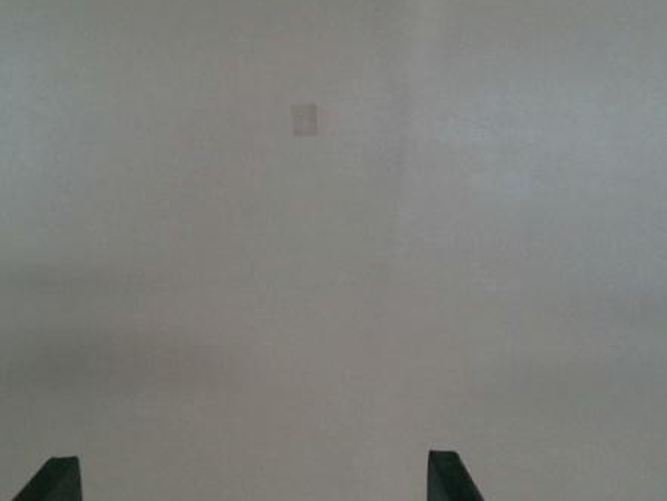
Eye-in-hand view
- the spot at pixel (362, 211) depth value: 572 millimetres.
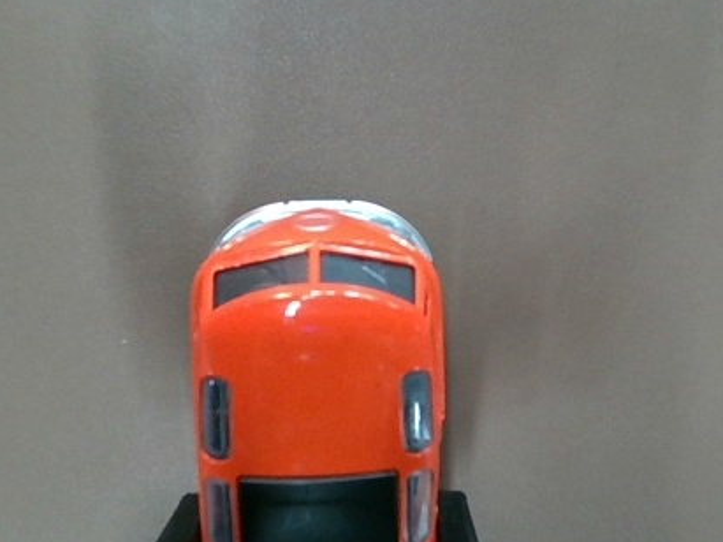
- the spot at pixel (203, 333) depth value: 117 millimetres.
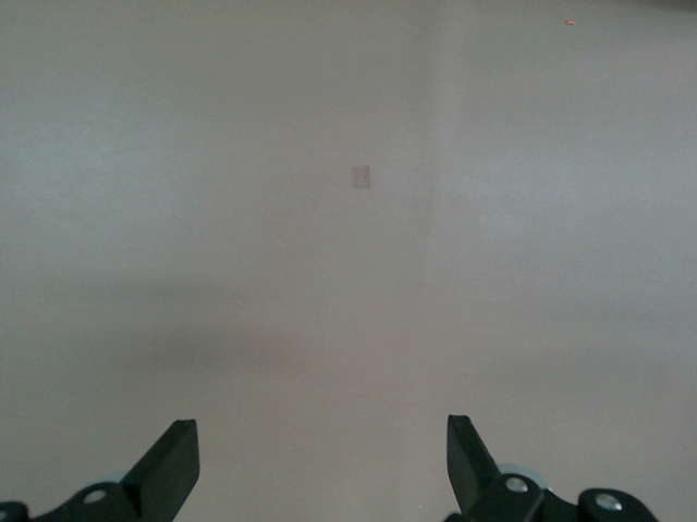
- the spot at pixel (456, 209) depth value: 568 millimetres.
